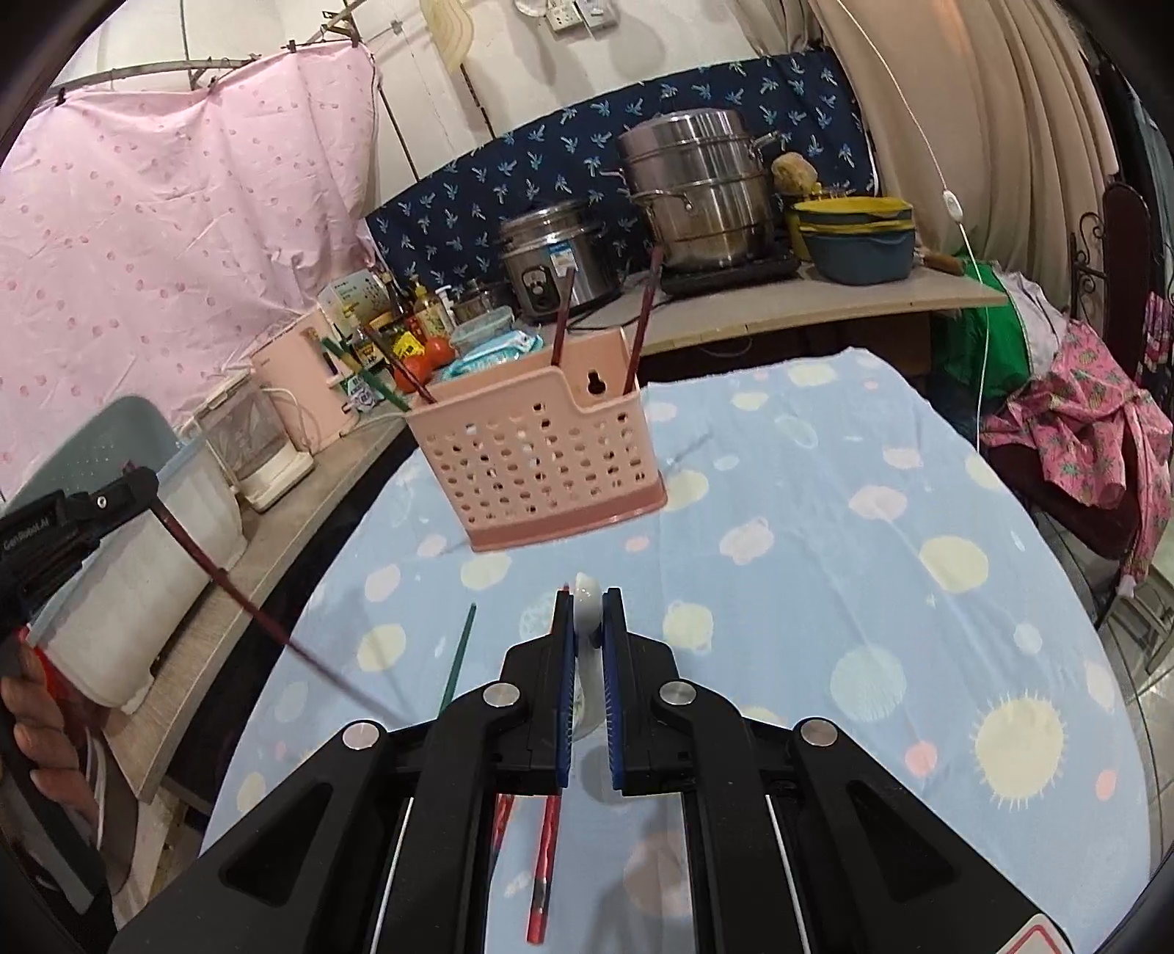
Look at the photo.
In image coordinates, is the pink perforated utensil holder @ (536, 452) located right or left of the spotted blue cloth @ (837, 561)?
[A] left
[B] right
A
Does the pink perforated utensil holder @ (536, 452) measure less than 8cm in width?
[A] No
[B] Yes
A
